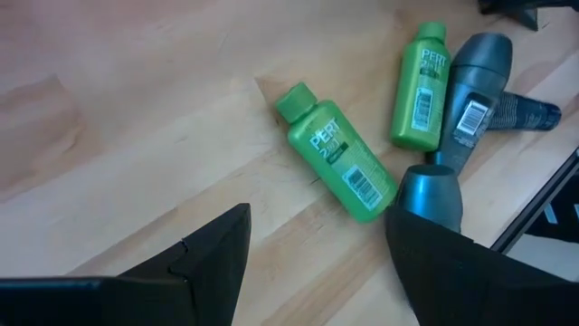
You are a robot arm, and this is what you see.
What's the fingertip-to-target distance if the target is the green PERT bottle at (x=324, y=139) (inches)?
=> 3.1 in
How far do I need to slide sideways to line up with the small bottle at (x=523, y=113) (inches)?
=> right by 7.9 in
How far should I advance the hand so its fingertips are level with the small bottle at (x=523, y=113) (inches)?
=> 6.6 in
